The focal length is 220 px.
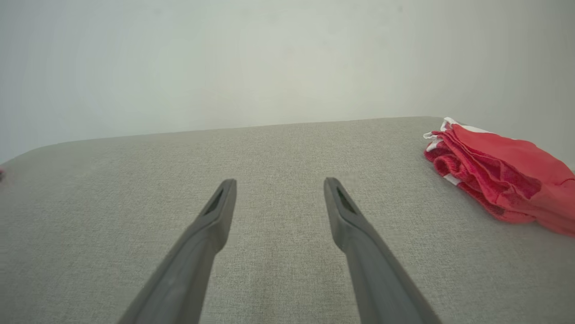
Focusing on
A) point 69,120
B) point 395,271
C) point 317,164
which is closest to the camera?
point 395,271

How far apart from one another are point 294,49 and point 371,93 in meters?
0.23

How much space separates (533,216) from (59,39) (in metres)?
0.97

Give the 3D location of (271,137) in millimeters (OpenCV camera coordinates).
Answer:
(-30, -74, 395)

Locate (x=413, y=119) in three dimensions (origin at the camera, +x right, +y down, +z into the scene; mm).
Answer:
(260, -123, 450)

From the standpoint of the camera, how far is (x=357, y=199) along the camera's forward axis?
0.25 metres

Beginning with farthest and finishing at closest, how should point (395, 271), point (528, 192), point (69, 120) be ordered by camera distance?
point (69, 120) → point (528, 192) → point (395, 271)

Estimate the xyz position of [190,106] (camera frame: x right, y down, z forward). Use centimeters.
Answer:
(-27.5, -20.4, 61.4)

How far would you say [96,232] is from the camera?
0.781ft

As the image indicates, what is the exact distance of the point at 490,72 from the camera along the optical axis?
0.53 meters

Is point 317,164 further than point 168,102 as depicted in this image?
No

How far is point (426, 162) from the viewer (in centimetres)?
30.1

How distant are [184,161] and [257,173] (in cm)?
12.9

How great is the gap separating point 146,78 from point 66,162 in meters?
0.31

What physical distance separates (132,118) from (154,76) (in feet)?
0.52

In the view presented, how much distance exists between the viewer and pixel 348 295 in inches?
6.89

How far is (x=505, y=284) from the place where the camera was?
0.17 meters

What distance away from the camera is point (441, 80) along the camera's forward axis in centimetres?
55.1

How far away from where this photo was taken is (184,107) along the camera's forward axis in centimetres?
61.6

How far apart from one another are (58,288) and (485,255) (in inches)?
15.56

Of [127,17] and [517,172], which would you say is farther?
[127,17]

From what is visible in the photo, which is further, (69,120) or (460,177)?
(69,120)

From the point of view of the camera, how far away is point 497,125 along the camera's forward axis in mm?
605
